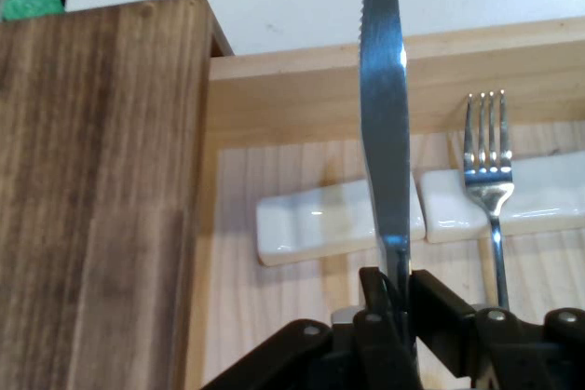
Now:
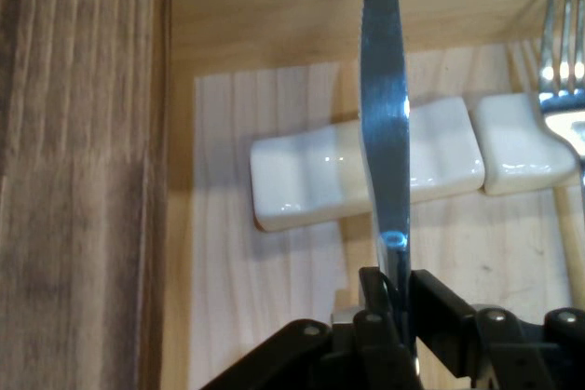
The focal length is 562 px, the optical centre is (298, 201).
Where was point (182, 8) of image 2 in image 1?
[212, 106]
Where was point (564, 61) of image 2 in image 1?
[482, 148]
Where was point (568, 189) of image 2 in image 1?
[486, 240]
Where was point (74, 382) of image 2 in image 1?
[134, 350]
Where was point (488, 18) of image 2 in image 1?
[430, 115]
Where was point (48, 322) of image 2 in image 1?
[118, 312]
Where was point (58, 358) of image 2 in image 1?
[124, 335]
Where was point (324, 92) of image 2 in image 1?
[314, 164]
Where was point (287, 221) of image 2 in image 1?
[281, 258]
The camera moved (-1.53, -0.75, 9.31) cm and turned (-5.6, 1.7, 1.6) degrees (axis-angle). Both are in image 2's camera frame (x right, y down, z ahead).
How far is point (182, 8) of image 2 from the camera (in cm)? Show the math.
In image 1: (212, 106)
Lens distortion: small
Without the rotation = (212, 106) rotated by (5.6, -1.7, -1.6) degrees = (189, 50)
Disparity in y = 50 - 8 = 42 px
Pixels from centre = 50 - 201 = -151 px
Depth = (focal length * move down - pixels from centre * move ahead) / disparity = (562 * (-0.75) - (-151) * 9.31) / 42 = (-421.5 - (-1405.81)) / 42 = 984.31 / 42 = 23.4 cm
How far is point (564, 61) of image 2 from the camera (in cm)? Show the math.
In image 1: (482, 148)
Lens distortion: small
Without the rotation = (482, 148) rotated by (5.6, -1.7, -1.6) degrees = (464, 88)
Disparity in x = 464 - 564 = -100 px
Pixels from centre = 464 - 298 = 166 px
Depth = (focal length * move right - pixels from centre * move ahead) / disparity = (562 * (-1.53) - 166 * 9.31) / (-100) = (-859.86 - 1545.46) / (-100) = -2405.32 / (-100) = 24.1 cm
